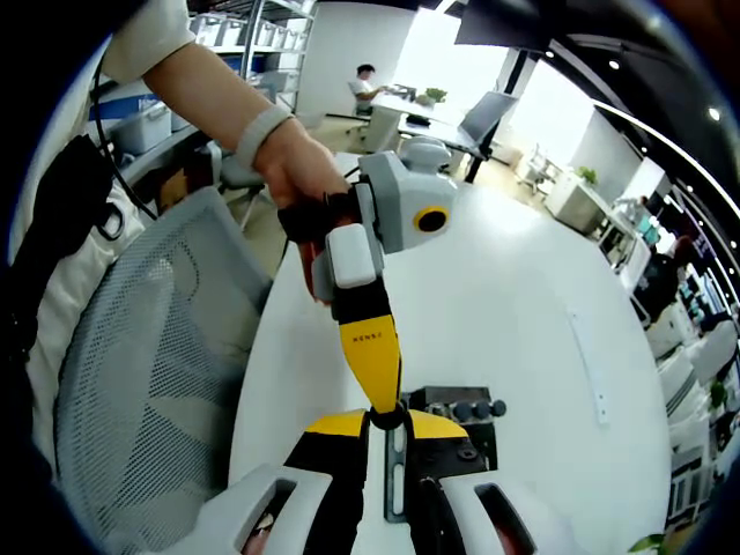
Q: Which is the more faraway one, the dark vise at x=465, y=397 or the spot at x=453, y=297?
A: The spot at x=453, y=297.
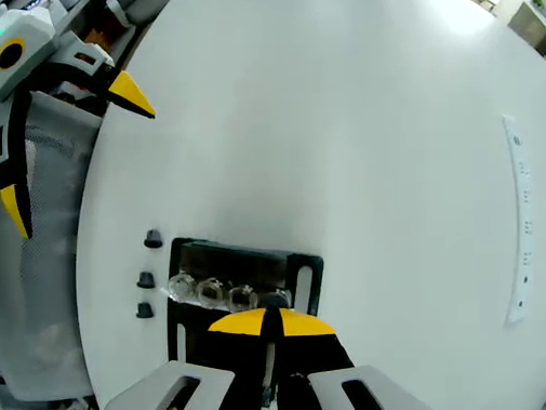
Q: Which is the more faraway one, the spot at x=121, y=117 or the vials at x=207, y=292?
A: The spot at x=121, y=117.
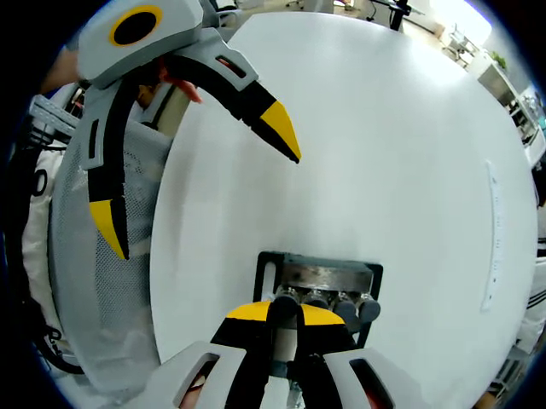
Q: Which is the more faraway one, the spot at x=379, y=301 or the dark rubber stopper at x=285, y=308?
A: The spot at x=379, y=301.
